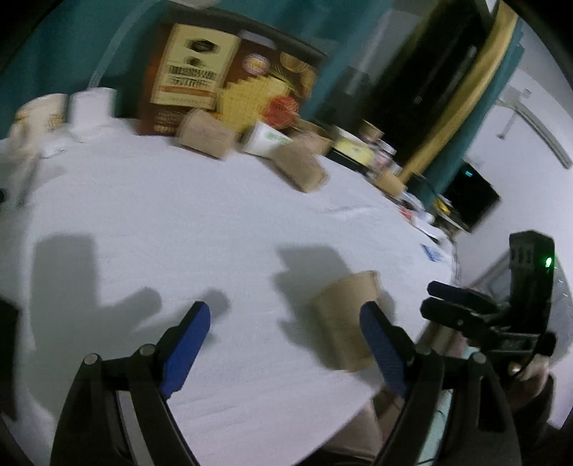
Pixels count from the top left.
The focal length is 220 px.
- What depth does the camera see the spot at 128,338 at?
A: 12.7cm
B: 5.8cm
C: 2.7cm
- A: 12.7cm
- Is the spot at 183,341 set back farther from the camera than the spot at 282,125?
A: Yes
B: No
- B: No
- What is the distance between the spot at 278,381 and the spot at 282,125, measured point to point?
A: 24.9cm
B: 47.1cm
- B: 47.1cm
- How far off is the spot at 313,398 from whoever took this picture?
A: 34.8cm
B: 15.9cm
- B: 15.9cm
- How far from the spot at 128,338 is the spot at 229,201?
A: 11.2cm
B: 20.9cm
C: 38.9cm
D: 6.0cm
- B: 20.9cm
